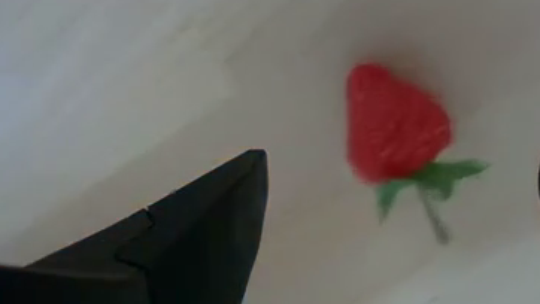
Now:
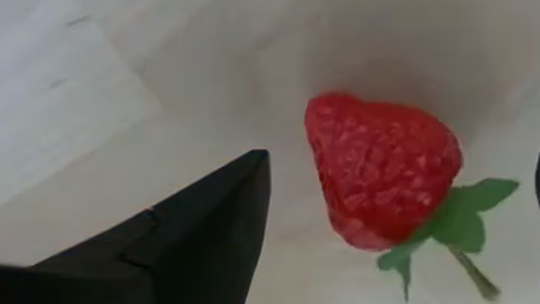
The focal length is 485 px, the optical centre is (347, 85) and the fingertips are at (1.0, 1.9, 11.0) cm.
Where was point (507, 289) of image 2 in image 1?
[460, 238]
